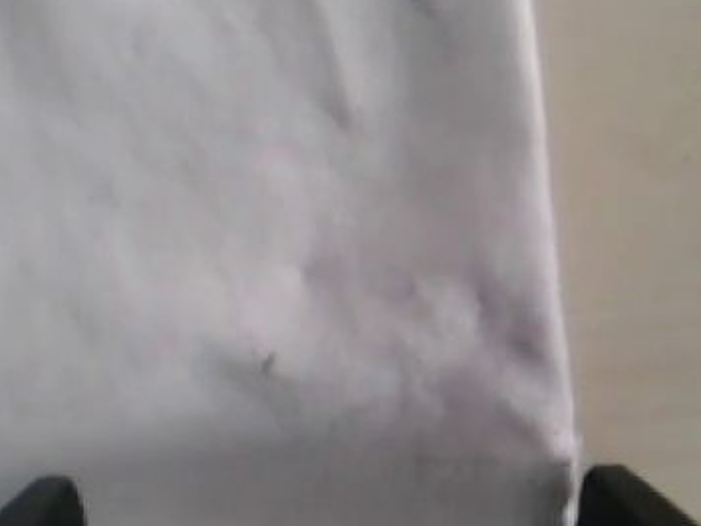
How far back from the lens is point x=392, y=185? approximately 118 mm
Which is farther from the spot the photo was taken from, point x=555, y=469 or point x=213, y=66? point x=555, y=469
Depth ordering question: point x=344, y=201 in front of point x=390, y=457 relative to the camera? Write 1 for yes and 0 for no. 1
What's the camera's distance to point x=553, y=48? approximately 109 mm
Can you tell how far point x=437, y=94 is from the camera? approximately 112 mm
